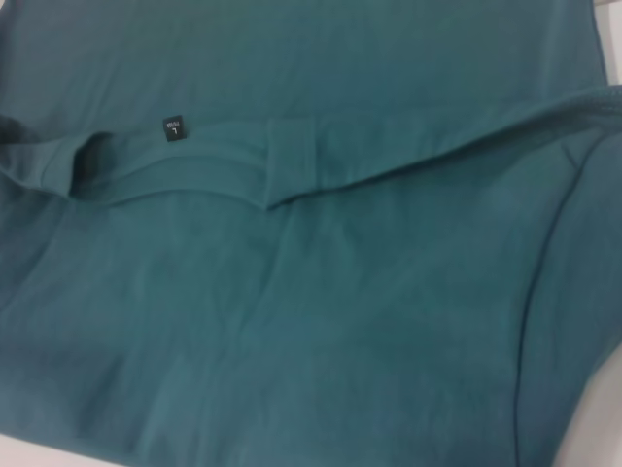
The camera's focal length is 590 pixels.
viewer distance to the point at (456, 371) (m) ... 0.239
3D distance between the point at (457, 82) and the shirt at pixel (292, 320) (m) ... 0.151
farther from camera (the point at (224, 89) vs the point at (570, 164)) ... point at (224, 89)
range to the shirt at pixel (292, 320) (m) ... 0.279
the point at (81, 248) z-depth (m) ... 0.373
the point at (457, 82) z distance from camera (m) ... 0.310
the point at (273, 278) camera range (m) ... 0.297
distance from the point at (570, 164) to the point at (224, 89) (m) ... 0.228
